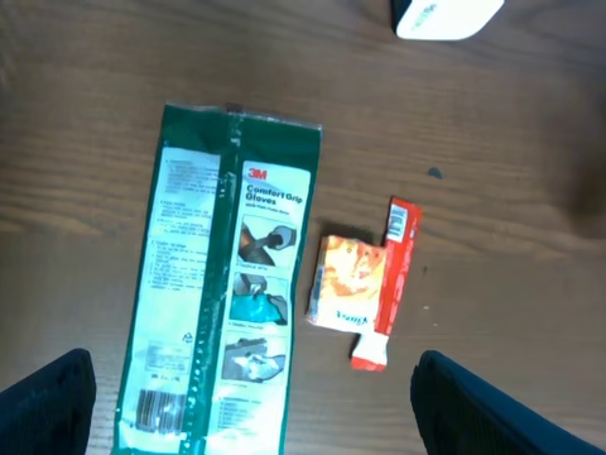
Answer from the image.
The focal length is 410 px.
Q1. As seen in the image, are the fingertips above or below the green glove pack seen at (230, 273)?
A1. Below

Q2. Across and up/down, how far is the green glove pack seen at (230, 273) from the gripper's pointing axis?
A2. Left 1.6 centimeters, then down 10.8 centimeters

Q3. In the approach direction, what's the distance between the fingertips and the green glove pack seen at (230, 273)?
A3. Approx. 21.3 centimeters

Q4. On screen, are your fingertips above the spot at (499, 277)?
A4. No

